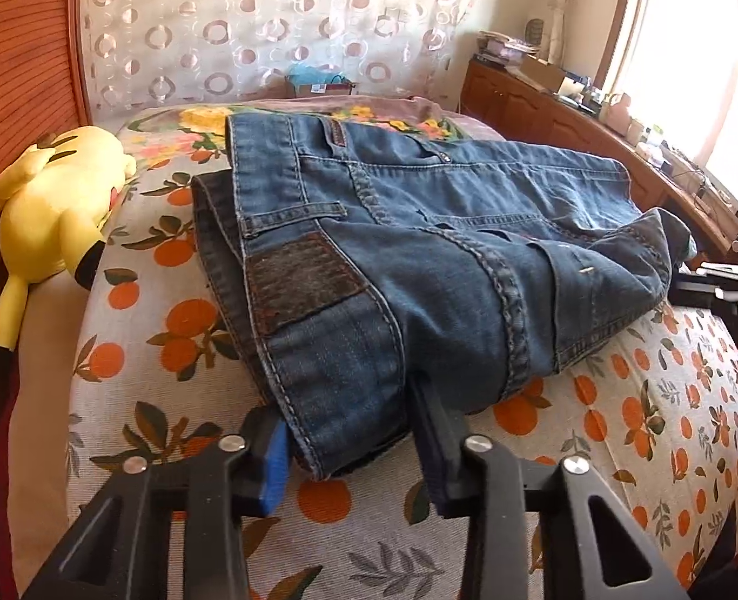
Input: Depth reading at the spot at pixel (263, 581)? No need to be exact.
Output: From the lens, the spot at pixel (263, 581) is about 8 cm away.
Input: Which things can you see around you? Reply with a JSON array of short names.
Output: ["denim garment", "bed", "fruit-print bed cover", "flowered blanket", "yellow plush toy", "patterned curtain", "wooden cabinet", "window", "gripper jaws"]
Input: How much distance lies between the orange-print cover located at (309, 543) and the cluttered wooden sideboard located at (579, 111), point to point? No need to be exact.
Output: Between the orange-print cover located at (309, 543) and the cluttered wooden sideboard located at (579, 111), the distance is 189 cm.
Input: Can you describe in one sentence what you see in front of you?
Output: A folded denim garment lies on a bed with a fruit-and-leaf print cover, with my gripper's jaws at its near end, a yellow plush toy to the left and a cluttered wooden cabinet by a window to the right.
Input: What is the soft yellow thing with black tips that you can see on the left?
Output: A Pikachu plush toy
